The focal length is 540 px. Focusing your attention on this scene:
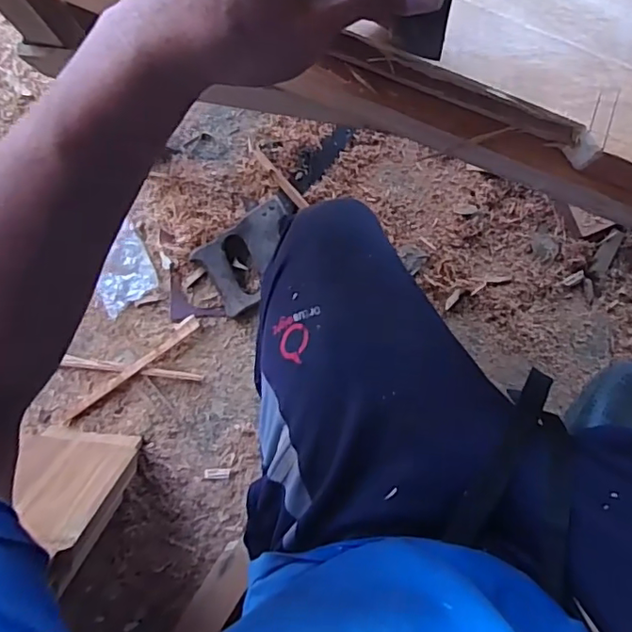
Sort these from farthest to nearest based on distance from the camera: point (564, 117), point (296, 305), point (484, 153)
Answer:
point (296, 305)
point (484, 153)
point (564, 117)

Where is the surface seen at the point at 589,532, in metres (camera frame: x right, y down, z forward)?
(0.221, 0.174, 0.426)

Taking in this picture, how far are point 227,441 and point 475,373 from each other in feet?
1.397

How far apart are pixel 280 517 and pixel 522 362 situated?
44.6 centimetres

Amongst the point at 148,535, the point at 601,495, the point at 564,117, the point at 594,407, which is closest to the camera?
the point at 564,117

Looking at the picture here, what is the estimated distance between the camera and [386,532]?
480 mm

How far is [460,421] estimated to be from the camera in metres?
0.485

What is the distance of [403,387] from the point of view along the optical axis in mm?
495

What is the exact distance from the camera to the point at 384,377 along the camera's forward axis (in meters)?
0.499

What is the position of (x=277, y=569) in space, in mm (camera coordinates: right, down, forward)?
(-29, 219, 510)

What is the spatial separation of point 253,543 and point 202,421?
0.273m

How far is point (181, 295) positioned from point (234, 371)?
5.24 inches

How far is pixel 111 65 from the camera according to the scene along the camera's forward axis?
214 mm

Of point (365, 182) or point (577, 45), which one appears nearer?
point (577, 45)

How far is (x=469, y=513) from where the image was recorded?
1.534ft

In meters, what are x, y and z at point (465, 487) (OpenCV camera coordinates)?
(0.133, 0.148, 0.473)

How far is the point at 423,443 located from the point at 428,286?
34.9 centimetres

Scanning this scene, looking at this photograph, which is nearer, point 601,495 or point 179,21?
point 179,21

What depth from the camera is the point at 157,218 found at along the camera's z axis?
0.815m

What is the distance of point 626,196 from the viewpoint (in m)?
0.291

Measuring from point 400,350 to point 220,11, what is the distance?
36.1 centimetres

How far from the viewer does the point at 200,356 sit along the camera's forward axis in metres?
0.816

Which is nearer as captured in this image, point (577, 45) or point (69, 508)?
point (577, 45)
